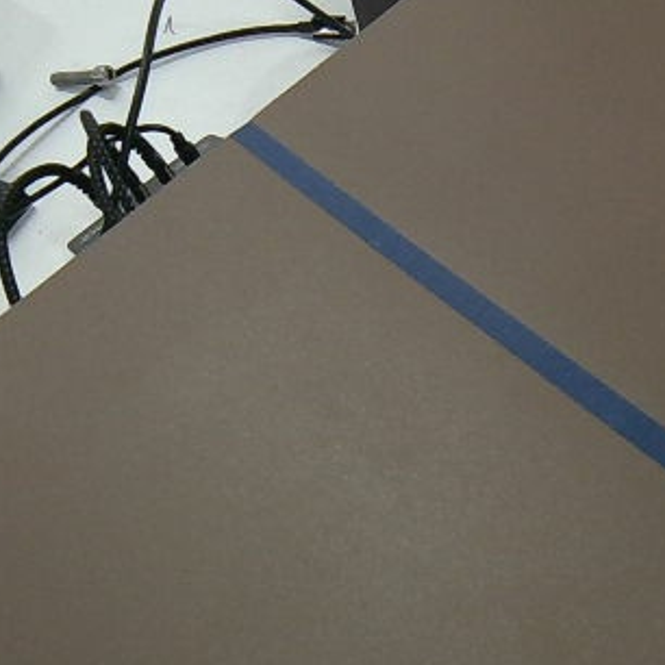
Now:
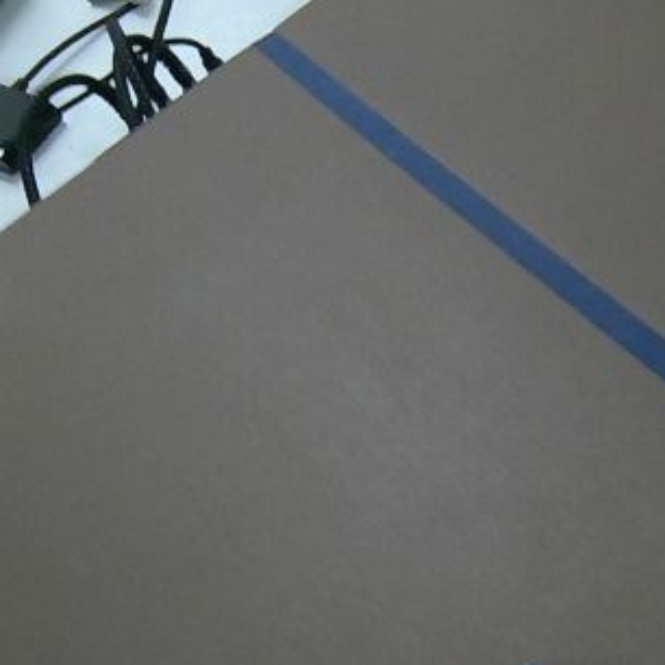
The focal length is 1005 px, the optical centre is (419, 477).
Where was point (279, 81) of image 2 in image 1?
[259, 173]
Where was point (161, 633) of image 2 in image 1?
out of view
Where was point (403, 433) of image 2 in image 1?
[408, 528]
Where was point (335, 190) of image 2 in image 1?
[324, 282]
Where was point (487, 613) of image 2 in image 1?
out of view
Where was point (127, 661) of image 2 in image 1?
out of view
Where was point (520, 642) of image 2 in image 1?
out of view
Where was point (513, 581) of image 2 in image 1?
out of view
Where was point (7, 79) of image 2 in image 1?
out of view
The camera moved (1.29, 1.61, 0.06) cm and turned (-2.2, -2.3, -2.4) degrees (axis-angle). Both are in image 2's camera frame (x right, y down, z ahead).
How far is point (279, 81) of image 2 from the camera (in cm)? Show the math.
Same point in image 1: (259, 173)
Lens distortion: small
Corrected for the turn = (259, 173) rotated by (2.2, 2.3, 2.4) degrees = (312, 126)
Shift in y = 126 - 81 = 45 px
Pixels from centre = 126 - 477 = -351 px
Depth = (focal length · move down - pixels from centre · move ahead) / shift = (1005 · 1.61 - (-351) · 0.06) / 45 = (1618.05 - (-21.06)) / 45 = 1639.11 / 45 = 36.4 cm
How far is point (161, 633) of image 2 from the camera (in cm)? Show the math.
Same point in image 1: out of view, so can't triangulate
Depth by eye ≈ 27.4 cm
